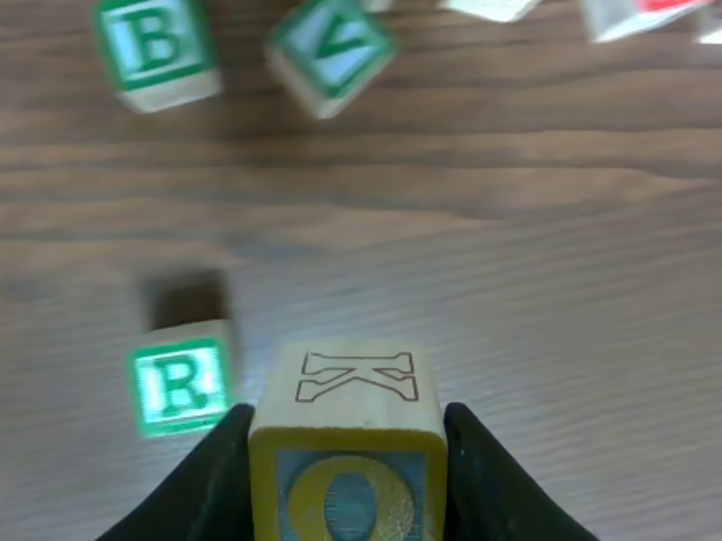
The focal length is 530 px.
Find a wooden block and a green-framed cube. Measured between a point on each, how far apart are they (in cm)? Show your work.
Wooden block: at (347, 442), depth ≈ 7.9 cm
Green-framed cube: at (181, 367), depth ≈ 17.0 cm
Difference across the image ≈ 5.3 cm
Depth difference = 17.0 − 7.9 = 9.1 cm
Total distance = √(difference across the image² + depth difference²) = √(5.3² + 9.1²) = 10.5 cm
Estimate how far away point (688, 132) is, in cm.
22.1
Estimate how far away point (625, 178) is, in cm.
21.8
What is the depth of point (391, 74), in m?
0.204
